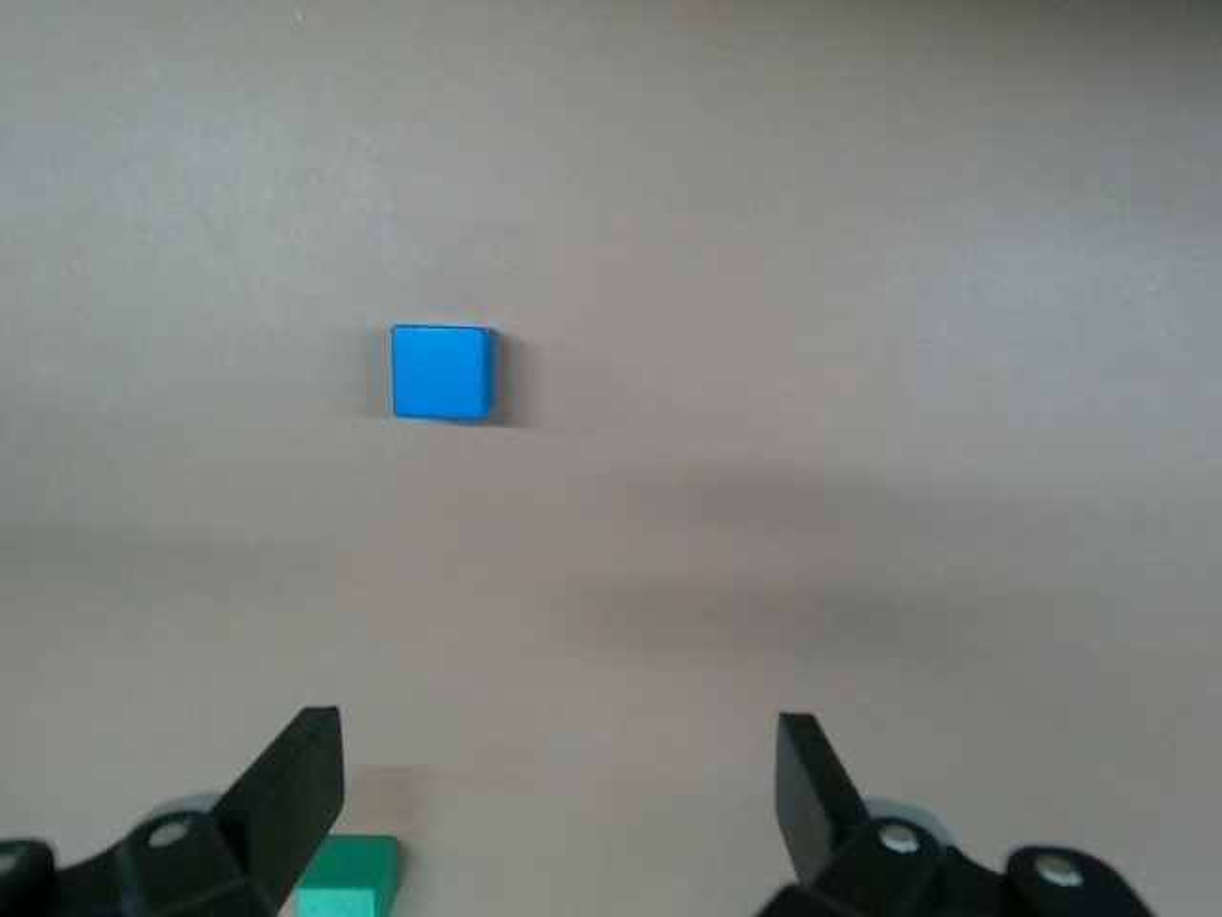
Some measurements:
From the lens, the blue block @ (x=443, y=363) is about 39 cm away.
In reality, the blue block @ (x=443, y=363) is 5 cm wide.
